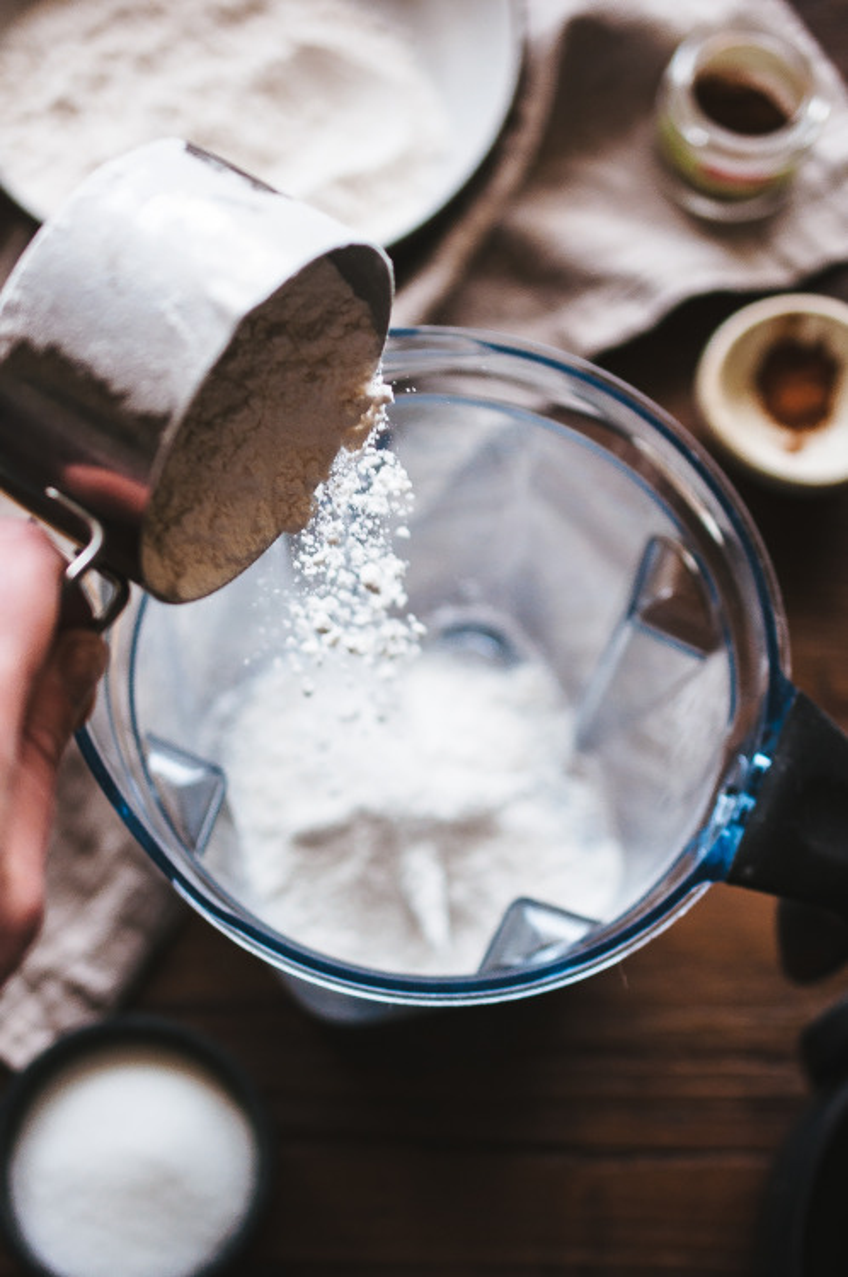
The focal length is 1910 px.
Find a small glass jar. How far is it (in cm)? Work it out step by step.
Pixel: (736, 121)
Opposite edges: (714, 220), (758, 29)
Span in the image = sqrt((758 - 714)^2 + (220 - 29)^2) = 196 px
Actual span ≈ 6.1 cm
Distance from the camera = focal length * actual span / span in the image = 1910 * 6.1 / 196 = 59.4 cm
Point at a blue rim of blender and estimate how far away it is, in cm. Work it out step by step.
Pixel: (700, 857)
Opposite edges: (353, 995), (705, 453)
Span in the image = sqrt((705 - 353)^2 + (995 - 453)^2) = 646 px
Actual span ≈ 15.4 cm
Distance from the camera = focal length * actual span / span in the image = 1910 * 15.4 / 646 = 45.5 cm
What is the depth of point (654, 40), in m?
0.599
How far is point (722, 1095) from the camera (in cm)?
56.9
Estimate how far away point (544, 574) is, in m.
0.569
